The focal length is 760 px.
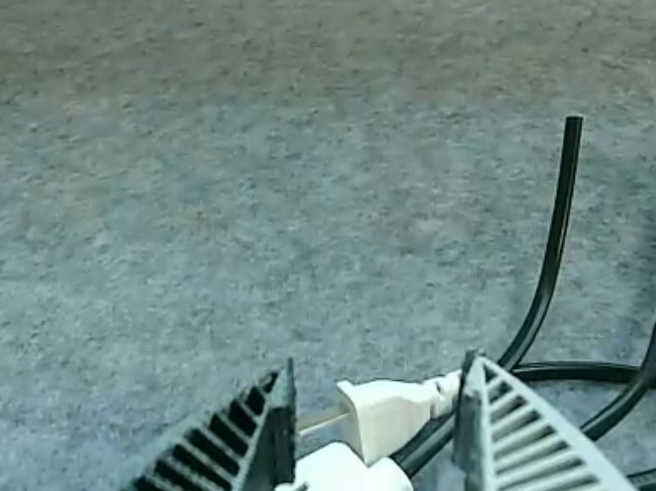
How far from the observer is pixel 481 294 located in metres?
0.252

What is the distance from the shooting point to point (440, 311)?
0.248 meters

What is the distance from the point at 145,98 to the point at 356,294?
0.174 metres

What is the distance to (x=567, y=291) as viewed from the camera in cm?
24.9

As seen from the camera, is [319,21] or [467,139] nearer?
[467,139]

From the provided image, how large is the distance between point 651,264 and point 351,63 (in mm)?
181

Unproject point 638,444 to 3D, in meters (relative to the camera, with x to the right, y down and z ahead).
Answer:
(0.084, 0.054, 0.204)

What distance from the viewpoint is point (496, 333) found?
0.784 ft

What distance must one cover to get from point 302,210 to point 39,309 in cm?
10.2

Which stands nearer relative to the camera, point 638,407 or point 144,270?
point 638,407

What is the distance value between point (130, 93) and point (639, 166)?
237mm

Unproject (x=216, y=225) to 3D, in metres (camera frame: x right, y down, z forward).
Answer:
(-0.043, -0.008, 0.294)

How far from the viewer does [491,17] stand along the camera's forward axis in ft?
1.293

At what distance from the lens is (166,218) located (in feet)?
0.987

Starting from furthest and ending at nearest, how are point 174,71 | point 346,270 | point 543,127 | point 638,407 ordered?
point 174,71, point 543,127, point 346,270, point 638,407

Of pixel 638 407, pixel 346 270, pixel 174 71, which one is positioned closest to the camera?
pixel 638 407

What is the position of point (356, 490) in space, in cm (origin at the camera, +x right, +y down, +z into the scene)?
(0.7, 5.9, 18.3)

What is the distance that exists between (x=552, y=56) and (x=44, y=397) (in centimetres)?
26.5

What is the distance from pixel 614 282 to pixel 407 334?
0.071 m

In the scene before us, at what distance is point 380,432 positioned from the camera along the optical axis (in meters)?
0.199

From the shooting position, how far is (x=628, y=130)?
1.015 feet

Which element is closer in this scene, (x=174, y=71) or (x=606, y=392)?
(x=606, y=392)

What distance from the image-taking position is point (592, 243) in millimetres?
264
